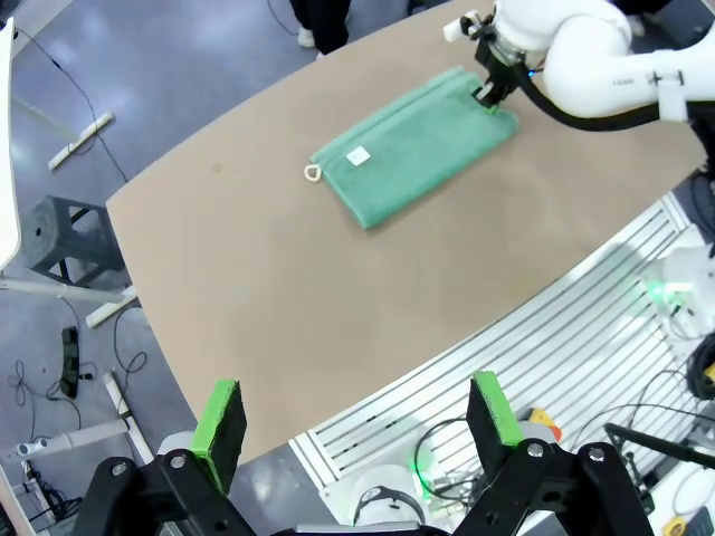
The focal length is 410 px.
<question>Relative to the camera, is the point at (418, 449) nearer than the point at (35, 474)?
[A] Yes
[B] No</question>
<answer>A</answer>
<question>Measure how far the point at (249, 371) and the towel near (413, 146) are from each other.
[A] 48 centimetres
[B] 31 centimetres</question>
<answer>A</answer>
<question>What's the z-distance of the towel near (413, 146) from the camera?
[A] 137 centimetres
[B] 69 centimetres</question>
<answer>B</answer>
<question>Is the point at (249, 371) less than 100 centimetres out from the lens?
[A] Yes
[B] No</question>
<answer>A</answer>
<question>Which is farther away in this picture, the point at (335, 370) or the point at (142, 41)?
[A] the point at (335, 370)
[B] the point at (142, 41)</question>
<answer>B</answer>
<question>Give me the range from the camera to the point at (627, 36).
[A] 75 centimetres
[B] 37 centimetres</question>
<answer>B</answer>
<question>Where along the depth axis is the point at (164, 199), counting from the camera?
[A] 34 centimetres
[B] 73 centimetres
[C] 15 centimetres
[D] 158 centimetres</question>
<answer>B</answer>
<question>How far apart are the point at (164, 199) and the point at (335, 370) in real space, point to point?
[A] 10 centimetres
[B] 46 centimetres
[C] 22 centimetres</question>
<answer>B</answer>
